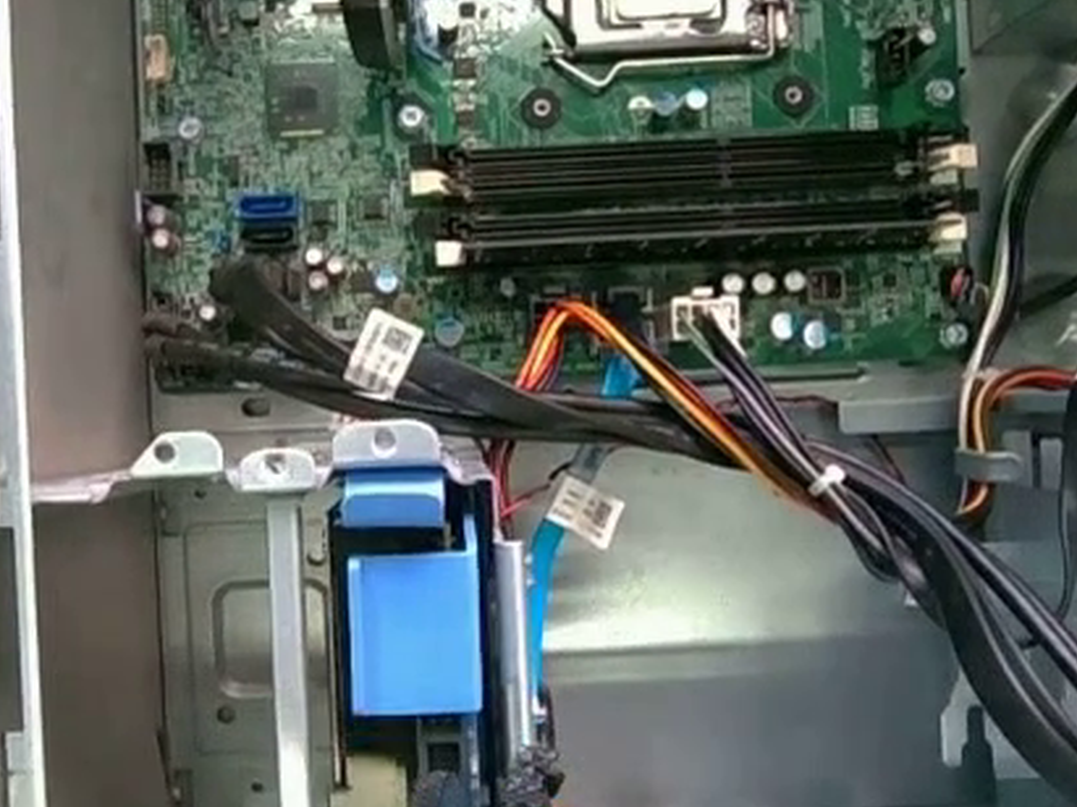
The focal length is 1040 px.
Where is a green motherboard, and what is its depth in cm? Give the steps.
Pixel: (478, 171)
Endpoints: (142, 72), (957, 72)
Size in pixels = 957 - 142 = 815 px
Physical size ≈ 24.2 cm
Depth = focal length * physical size / size in pixels = 1040 * 24.2 / 815 = 30.9 cm
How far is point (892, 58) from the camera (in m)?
0.299
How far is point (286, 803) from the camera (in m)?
0.172
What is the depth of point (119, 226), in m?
0.283
